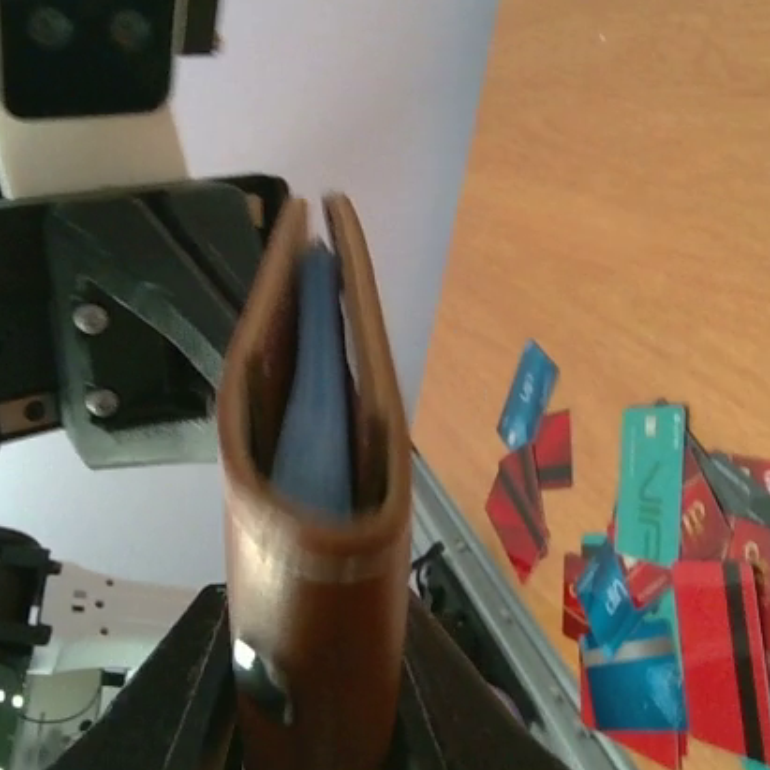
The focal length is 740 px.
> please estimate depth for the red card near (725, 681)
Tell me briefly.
In camera coordinates, the red card near (725, 681) has a depth of 34.2cm.
